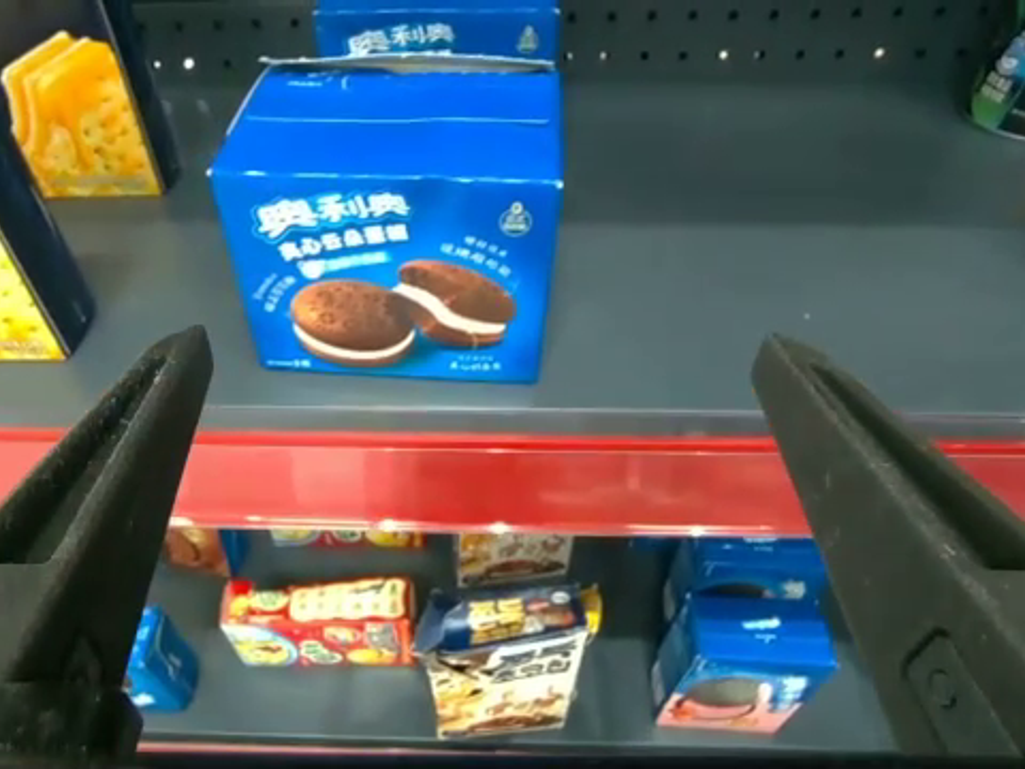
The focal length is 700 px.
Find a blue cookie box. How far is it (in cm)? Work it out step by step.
Location: (381, 161)
Edges: (219, 206), (555, 224)
Size in the image = √((555 - 219)² + (224 - 206)²) = 336 px
True size ≈ 10.7 cm
Depth = focal length × true size / size in the image = 700 × 10.7 / 336 = 22.3 cm
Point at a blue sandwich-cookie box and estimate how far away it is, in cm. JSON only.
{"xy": [748, 654], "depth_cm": 47.5}
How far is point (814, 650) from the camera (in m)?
0.47
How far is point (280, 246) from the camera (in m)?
0.23
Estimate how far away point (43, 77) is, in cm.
32.4
